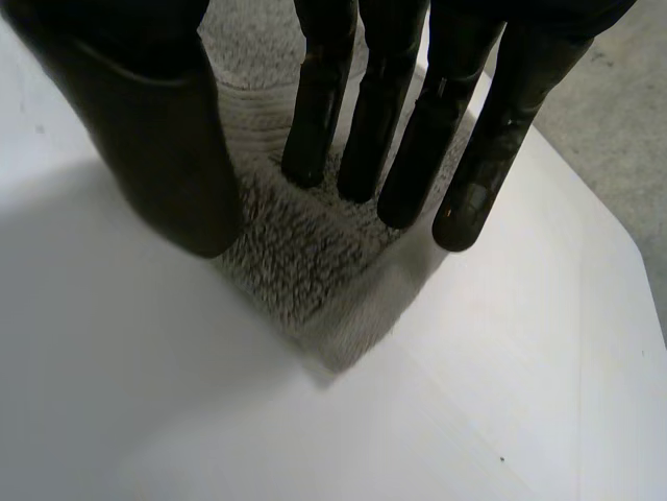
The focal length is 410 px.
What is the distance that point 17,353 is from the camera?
0.289ft

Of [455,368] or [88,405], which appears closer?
[88,405]

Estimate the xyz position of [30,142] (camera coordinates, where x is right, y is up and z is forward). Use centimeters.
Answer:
(-8.1, 2.8, 11.0)

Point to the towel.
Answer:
(301, 257)

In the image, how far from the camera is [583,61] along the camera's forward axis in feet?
1.726

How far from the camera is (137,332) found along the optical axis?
0.338 ft

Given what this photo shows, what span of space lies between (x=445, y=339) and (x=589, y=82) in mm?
529

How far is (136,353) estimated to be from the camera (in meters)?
0.101

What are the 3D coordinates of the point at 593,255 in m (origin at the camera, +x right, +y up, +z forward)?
(0.251, -0.008, 0.387)

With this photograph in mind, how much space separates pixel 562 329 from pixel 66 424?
258 millimetres

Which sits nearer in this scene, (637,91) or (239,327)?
(239,327)

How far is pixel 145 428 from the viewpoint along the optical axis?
95 mm

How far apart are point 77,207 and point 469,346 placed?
15.6cm

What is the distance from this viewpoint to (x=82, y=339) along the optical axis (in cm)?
9.6

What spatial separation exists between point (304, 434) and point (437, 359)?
0.221 feet

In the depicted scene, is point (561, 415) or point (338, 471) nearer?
point (338, 471)

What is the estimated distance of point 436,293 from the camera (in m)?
0.182

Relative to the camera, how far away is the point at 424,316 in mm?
169
